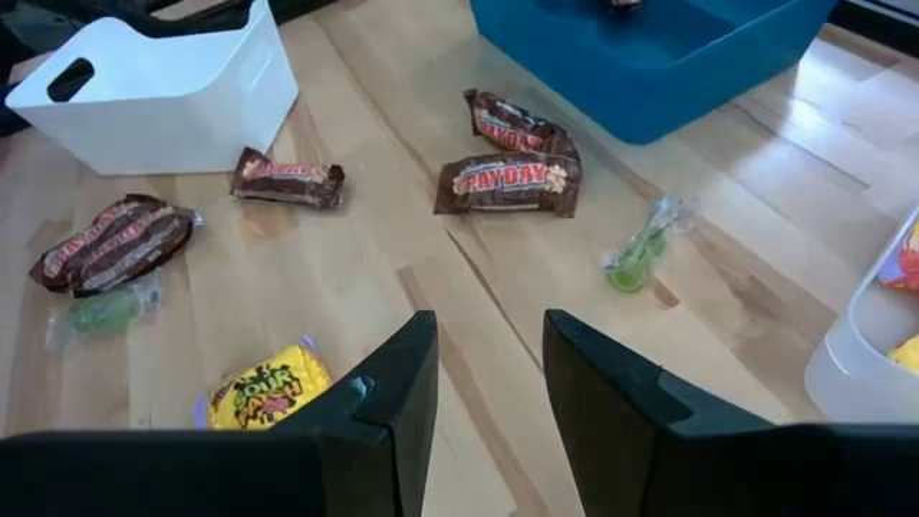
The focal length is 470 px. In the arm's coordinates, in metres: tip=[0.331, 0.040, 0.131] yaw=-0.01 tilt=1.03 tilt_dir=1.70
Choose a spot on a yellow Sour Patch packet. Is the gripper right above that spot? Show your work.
Yellow Sour Patch packet: pixel (260, 397)
Where the gripper would land: (547, 475)
Offset right in the picture ≈ -0.144 m
Offset up in the picture ≈ 0.040 m
Picture right, in the arm's axes = (cos(yaw), sin(yaw)) = (cos(-0.01), sin(-0.01)) = (1.000, -0.010)
Picture up, in the arm's axes = (-sin(yaw), cos(yaw)) = (0.010, 1.000)
Move = offset right · picture right + offset up · picture up = -0.144 · (1.000, -0.010) + 0.040 · (0.010, 1.000) = (-0.144, 0.041) m
New position = tip + move = (0.331, 0.040) + (-0.144, 0.041) = (0.187, 0.081) m
Length of the move = √((-0.144)² + 0.041²) = 0.150 m
Lined up (within 0.02 m)? 0.150 ≥ 0.02, so no
